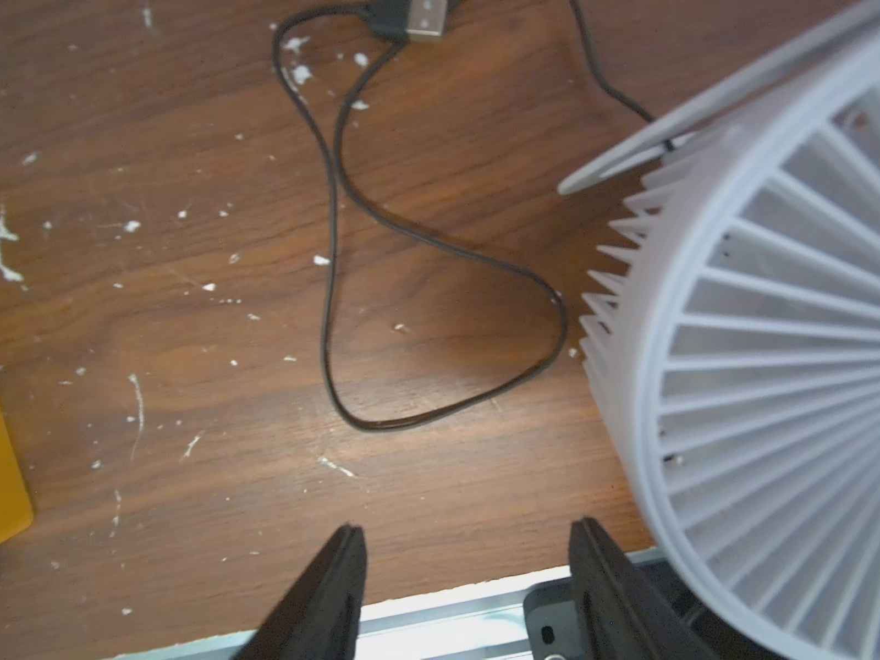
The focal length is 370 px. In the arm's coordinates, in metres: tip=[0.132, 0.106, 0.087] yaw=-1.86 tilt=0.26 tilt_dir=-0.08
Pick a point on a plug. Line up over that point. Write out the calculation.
Plug: at (400, 26)
Spot straight below the gripper: (460, 413)
Offset right in the image ~ -0.024 m
Offset up in the image ~ 0.144 m
Image right, in the arm's axes = (cos(yaw), sin(yaw)) = (cos(-1.86), sin(-1.86)) = (-0.285, -0.958)
Image up, in the arm's axes = (-sin(yaw), cos(yaw)) = (0.958, -0.285)
Move = offset right * image right + offset up * image up = -0.024 * (-0.285, -0.958) + 0.144 * (0.958, -0.285) = (0.145, -0.018) m
Goal = tip + move = (0.132, 0.106) + (0.145, -0.018) = (0.277, 0.088) m
Length of the move = sqrt(0.145**2 + (-0.018)**2) = 0.146 m
Already lined up (within 0.02 m)? 0.146 >= 0.02, so no
